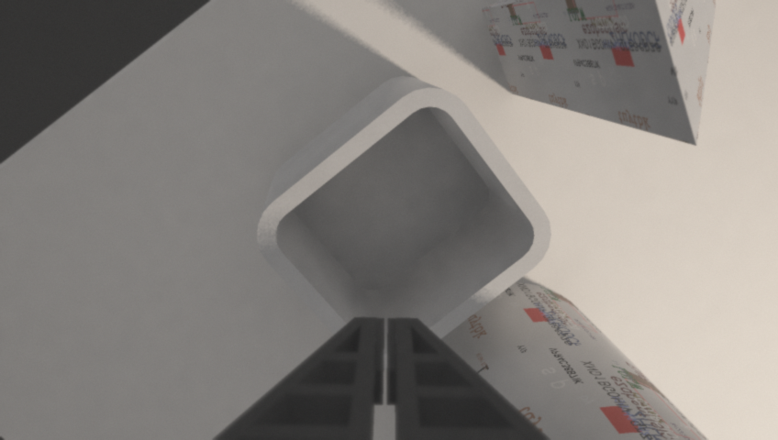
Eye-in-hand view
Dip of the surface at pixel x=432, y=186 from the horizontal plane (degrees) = 0
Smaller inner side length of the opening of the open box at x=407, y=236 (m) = 0.075
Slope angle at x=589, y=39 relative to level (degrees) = 90
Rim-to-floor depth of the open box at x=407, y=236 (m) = 0.072
